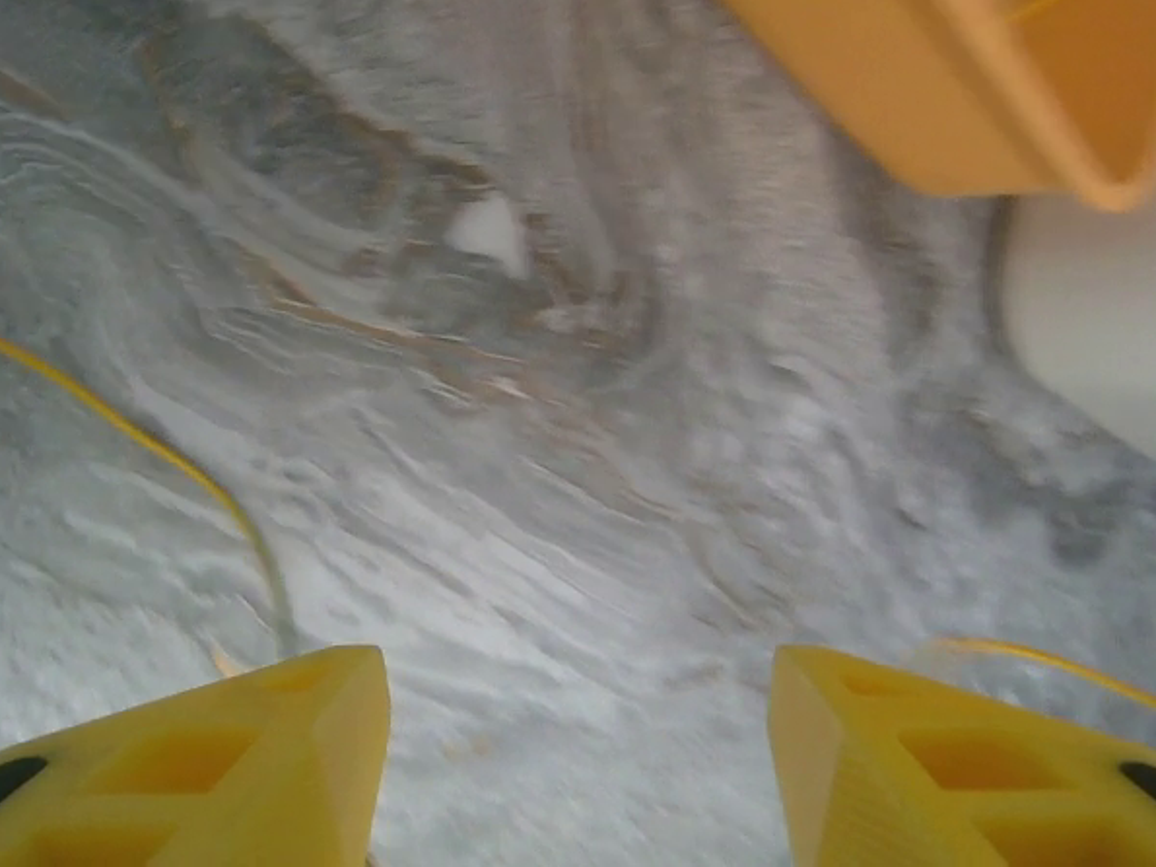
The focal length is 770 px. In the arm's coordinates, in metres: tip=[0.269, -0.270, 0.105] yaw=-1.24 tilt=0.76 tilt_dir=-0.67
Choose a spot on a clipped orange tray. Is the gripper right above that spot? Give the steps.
Clipped orange tray: pixel (991, 61)
Going straight down, the gripper lands at: (318, 544)
Offset right in the image: about 0.133 m
Offset up in the image: about 0.109 m
Image right, in the arm's axes = (cos(yaw), sin(yaw)) = (cos(-1.24), sin(-1.24)) = (0.325, -0.946)
Image up, in the arm's axes = (-sin(yaw), cos(yaw)) = (0.946, 0.325)
Move = offset right * image right + offset up * image up = 0.133 * (0.325, -0.946) + 0.109 * (0.946, 0.325) = (0.146, -0.090) m
Target = tip + move = (0.269, -0.270) + (0.146, -0.090) = (0.415, -0.360) m
Distance to move = sqrt(0.146^2 + (-0.090)^2) = 0.172 m
Lined up (within 0.02 m)? 0.172 >= 0.02, so no
